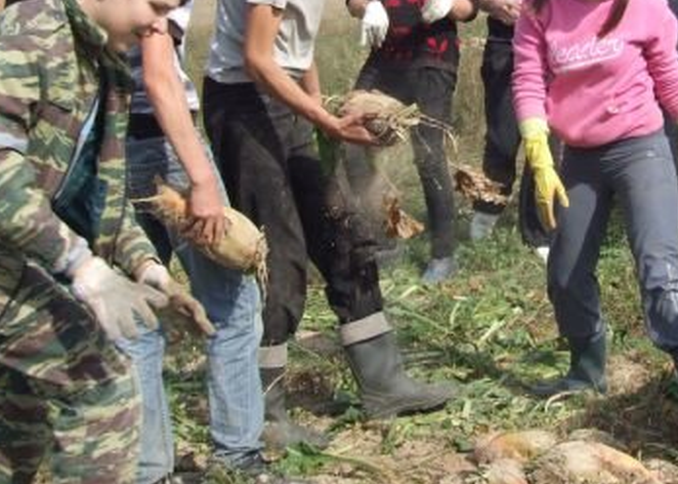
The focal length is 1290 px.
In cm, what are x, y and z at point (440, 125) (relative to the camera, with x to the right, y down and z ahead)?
(42, -48, 532)

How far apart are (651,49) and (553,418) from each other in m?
1.30

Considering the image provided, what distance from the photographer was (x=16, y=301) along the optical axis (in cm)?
286

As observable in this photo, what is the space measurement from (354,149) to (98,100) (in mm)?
2081

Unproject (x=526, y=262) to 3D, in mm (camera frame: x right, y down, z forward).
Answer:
(903, 99, 6152)

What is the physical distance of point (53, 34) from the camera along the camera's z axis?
2.80 metres

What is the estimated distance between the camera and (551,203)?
13.9ft

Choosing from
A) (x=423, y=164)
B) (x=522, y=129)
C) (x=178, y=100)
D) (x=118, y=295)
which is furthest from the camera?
(x=423, y=164)

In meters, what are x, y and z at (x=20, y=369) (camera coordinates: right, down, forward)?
(-0.68, 0.28, 2.87)

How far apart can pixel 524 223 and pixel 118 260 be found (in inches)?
132

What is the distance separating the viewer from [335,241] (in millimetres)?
4275

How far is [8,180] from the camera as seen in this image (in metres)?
2.69

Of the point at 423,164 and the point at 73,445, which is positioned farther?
the point at 423,164

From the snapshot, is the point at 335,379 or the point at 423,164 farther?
the point at 423,164

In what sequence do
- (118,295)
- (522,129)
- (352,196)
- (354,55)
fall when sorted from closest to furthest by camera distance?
1. (118,295)
2. (522,129)
3. (352,196)
4. (354,55)

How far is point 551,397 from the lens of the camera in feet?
14.8

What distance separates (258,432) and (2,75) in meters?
1.63

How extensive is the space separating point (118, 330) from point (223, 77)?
1.54 m

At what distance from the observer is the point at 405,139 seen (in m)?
4.43

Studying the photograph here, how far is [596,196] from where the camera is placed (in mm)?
4321

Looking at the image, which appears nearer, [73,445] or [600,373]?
[73,445]

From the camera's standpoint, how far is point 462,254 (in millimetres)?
6402

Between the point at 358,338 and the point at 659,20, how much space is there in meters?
1.49
